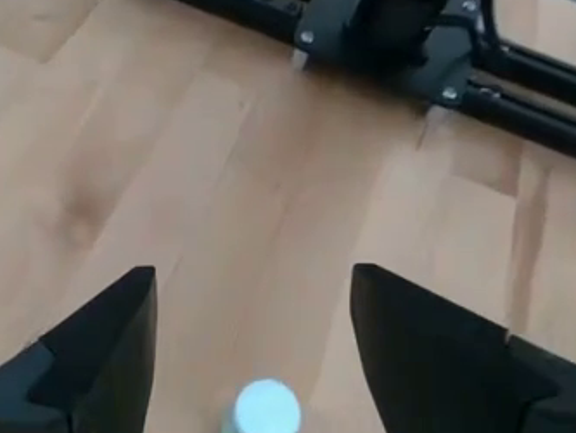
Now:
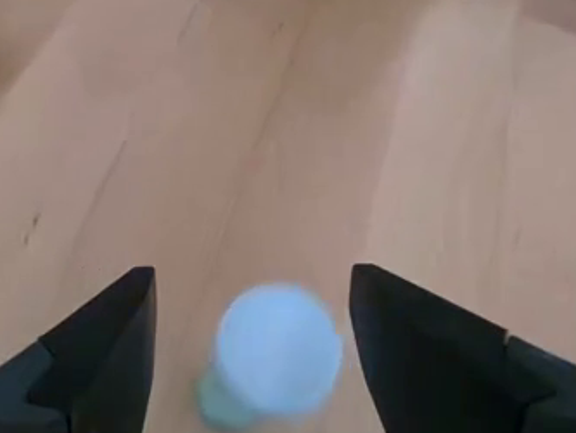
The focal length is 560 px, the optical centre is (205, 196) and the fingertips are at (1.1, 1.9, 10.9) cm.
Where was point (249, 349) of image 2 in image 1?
[252, 414]
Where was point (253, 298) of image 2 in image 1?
[255, 391]
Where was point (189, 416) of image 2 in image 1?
out of view
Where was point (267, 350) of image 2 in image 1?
[261, 418]
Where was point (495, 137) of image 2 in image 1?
[424, 266]
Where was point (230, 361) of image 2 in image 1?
[241, 420]
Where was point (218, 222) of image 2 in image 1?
[234, 327]
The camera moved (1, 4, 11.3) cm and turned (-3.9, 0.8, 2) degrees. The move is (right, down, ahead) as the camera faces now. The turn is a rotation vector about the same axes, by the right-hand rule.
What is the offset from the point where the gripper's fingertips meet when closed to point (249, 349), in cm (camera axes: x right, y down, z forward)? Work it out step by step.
In image 1: (252, 414)
Lens distortion: small, but the point shifts too little to triangulate reliably
Estimated depth ≈ 11.4 cm
Right of the camera = (x - centre x) · depth / focal length = (249 - 205) · 11.4 / 560 = 0.9 cm
Down from the camera = (y - centre y) · depth / focal length = (349 - 196) · 11.4 / 560 = 3.1 cm
Offset = (right, down, depth) - fingertips = (0.9, 3.1, 11.4) - (1.1, 1.9, 10.9) = (-0.2, 1.2, 0.5) cm
Between the fingers? maybe
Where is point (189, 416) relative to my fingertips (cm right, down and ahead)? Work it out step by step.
In image 1: out of view, so can't triangulate
Estimated depth ≈ 16.4 cm
Right of the camera = (x - centre x) · depth / focal length = (189 - 205) · 16.4 / 560 = -0.5 cm
Down from the camera = (y - centre y) · depth / focal length = (416 - 196) · 16.4 / 560 = 6.4 cm
Offset = (right, down, depth) - fingertips = (-0.5, 6.4, 16.4) - (1.1, 1.9, 10.9) = (-1.6, 4.5, 5.5) cm
Between the fingers? no
